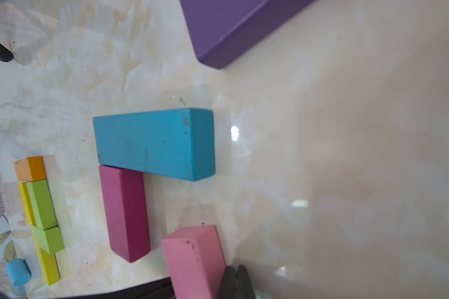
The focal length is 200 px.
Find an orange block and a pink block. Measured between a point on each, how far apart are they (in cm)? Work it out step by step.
Orange block: at (29, 167), depth ~ 24.5 cm
Pink block: at (121, 181), depth ~ 11.9 cm
Gap across the image ~ 19.1 cm
Depth gap = 24.5 - 11.9 = 12.6 cm
Straight-line distance = sqrt(gap across the image**2 + depth gap**2) = sqrt(19.1**2 + 12.6**2) = 22.9 cm
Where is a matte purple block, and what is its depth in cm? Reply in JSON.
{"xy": [228, 26], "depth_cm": 6.5}
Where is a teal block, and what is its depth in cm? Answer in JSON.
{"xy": [162, 143], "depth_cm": 9.1}
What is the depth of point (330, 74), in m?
0.06
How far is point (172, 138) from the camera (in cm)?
8.7
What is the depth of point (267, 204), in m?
0.08
